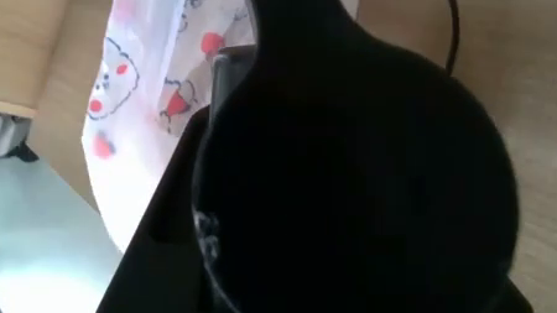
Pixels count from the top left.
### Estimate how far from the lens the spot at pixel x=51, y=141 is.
The camera is 62.3 cm from the spot at pixel x=51, y=141.

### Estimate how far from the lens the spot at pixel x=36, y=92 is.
The camera is 68.7 cm from the spot at pixel x=36, y=92.

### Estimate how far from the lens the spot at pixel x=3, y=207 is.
The camera is 233.2 cm from the spot at pixel x=3, y=207.

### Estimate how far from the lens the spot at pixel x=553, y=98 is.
The camera is 26.8 cm from the spot at pixel x=553, y=98.

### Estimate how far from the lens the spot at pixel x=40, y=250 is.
The camera is 201.0 cm from the spot at pixel x=40, y=250.

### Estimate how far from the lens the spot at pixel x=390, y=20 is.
The camera is 33.8 cm from the spot at pixel x=390, y=20.

